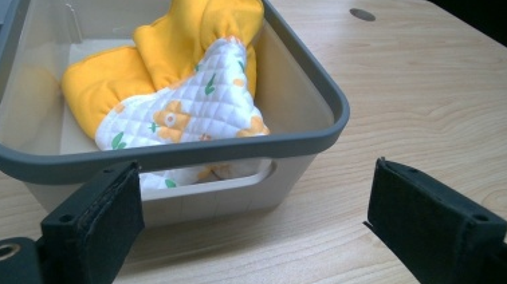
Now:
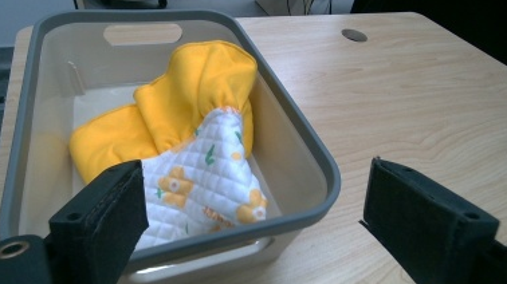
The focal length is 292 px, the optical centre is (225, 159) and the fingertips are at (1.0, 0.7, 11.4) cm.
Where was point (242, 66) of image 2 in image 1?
[248, 6]
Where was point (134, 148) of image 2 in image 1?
[130, 83]
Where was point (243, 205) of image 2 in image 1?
[243, 130]
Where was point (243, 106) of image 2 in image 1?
[248, 45]
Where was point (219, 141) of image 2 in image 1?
[220, 69]
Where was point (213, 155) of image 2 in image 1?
[214, 84]
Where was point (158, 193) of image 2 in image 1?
[153, 127]
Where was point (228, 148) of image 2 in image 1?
[230, 74]
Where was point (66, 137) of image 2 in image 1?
[59, 75]
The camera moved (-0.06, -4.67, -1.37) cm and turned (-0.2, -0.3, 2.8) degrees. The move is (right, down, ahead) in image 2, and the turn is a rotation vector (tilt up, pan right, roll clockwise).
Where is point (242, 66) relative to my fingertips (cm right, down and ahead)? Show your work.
In image 1: (248, 6)
Lens distortion: small
Corrected for the turn = (248, 6) rotated by (0.2, 0.3, -2.8) degrees = (242, 4)
Parallax in y = 4 - 66 = -62 px
Pixels from centre = 4 - 159 = -155 px
Depth = (focal length · move down - pixels from centre · move ahead) / parallax = (292 · (-4.67) - (-155) · (-1.37)) / (-62) = (-1363.64 - 212.35) / (-62) = -1575.99 / (-62) = 25.4 cm
Right of the camera = (x - centre x) · depth / focal length = (242 - 225) · 25.4 / 292 = 1.5 cm
Down from the camera = (y - centre y) · depth / focal length = (66 - 159) · 25.4 / 292 = -8.1 cm
Offset = (right, down, depth) - fingertips = (1.5, -8.1, 25.4) - (1.0, 0.7, 11.4) = (0.5, -8.8, 14.0) cm
Between the fingers? no
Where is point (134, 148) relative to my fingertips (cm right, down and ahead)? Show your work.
In image 1: (130, 83)
Lens distortion: small
Corrected for the turn = (130, 83) rotated by (0.2, 0.3, -2.8) degrees = (128, 87)
Parallax in y = 87 - 148 = -61 px
Pixels from centre = 87 - 159 = -72 px
Depth = (focal length · move down - pixels from centre · move ahead) / parallax = (292 · (-4.67) - (-72) · (-1.37)) / (-61) = (-1363.64 - 98.64) / (-61) = -1462.28 / (-61) = 24.0 cm
Right of the camera = (x - centre x) · depth / focal length = (134 - 225) · 24.0 / 292 = -7.5 cm
Down from the camera = (y - centre y) · depth / focal length = (148 - 159) · 24.0 / 292 = -0.9 cm
Offset = (right, down, depth) - fingertips = (-7.5, -0.9, 24.0) - (1.0, 0.7, 11.4) = (-8.5, -1.6, 12.6) cm
Between the fingers? no
